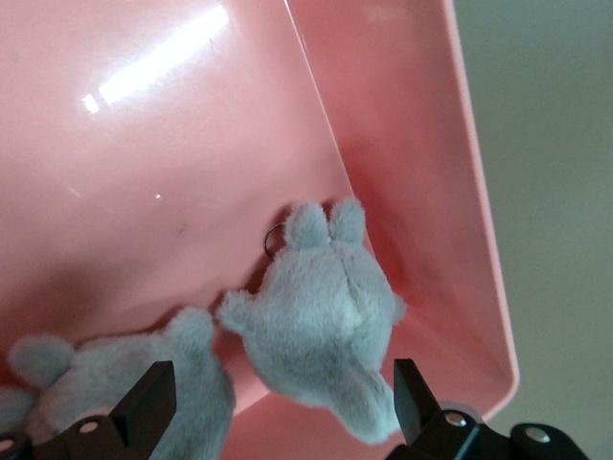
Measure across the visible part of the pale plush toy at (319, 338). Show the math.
Physical span ≈ 8.4 cm
Edges: (263, 379), (391, 288)
Span in pixels = sqrt((391 - 263)^2 + (379 - 288)^2) = 157 px
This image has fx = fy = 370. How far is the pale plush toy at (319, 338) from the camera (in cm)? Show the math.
Distance from the camera = focal length * physical span / span in pixels = 370 * 8.4 / 157 = 19.8 cm
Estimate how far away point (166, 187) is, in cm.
19.4
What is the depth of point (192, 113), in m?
0.19
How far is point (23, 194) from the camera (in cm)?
16.9
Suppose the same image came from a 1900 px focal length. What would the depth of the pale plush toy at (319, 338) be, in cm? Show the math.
Distance from the camera = focal length * physical span / span in pixels = 1900 * 8.4 / 157 = 101.7 cm
